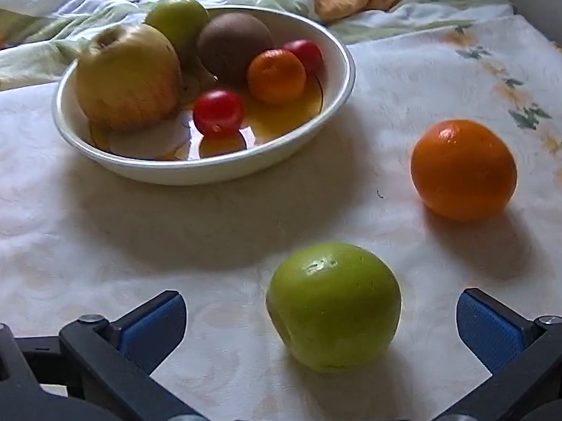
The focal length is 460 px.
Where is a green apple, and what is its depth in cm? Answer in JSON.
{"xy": [334, 306], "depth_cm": 15.7}
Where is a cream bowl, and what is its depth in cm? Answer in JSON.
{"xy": [334, 107], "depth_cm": 25.2}
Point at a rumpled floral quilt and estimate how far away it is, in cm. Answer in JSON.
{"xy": [16, 10], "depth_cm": 70.7}
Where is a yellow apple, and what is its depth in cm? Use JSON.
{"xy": [128, 84], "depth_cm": 24.3}
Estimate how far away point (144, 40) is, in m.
0.25
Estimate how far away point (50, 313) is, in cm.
18.8
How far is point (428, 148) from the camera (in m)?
0.23
